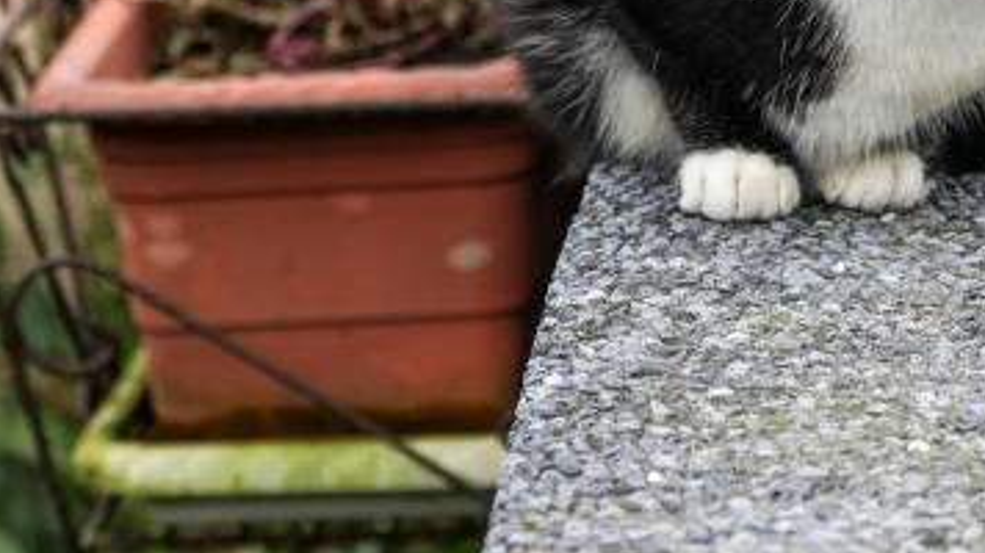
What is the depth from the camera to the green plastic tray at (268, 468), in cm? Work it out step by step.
Opposite edges: (82, 430), (481, 523)
Actual size across the line of sight: about 34.7 cm
Size in pixels = sqrt((481 - 82)^2 + (523 - 430)^2) = 410 px
Focal length: about 2660 px
Depth = focal length * actual size / size in pixels = 2660 * 34.7 / 410 = 225.1 cm
